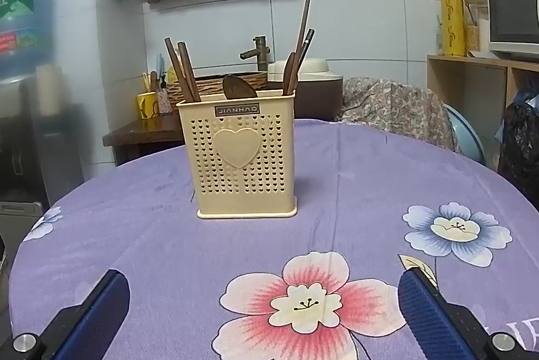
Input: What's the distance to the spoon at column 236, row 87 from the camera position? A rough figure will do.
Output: The camera's distance to the spoon at column 236, row 87 comes out to 41 centimeters.
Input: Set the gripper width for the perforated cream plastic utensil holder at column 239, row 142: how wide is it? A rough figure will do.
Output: The breadth of the perforated cream plastic utensil holder at column 239, row 142 is about 13 centimeters.
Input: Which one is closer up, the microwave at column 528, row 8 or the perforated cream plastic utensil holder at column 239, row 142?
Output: Weighing the microwave at column 528, row 8 against the perforated cream plastic utensil holder at column 239, row 142 for camera distance, the nearer is the perforated cream plastic utensil holder.
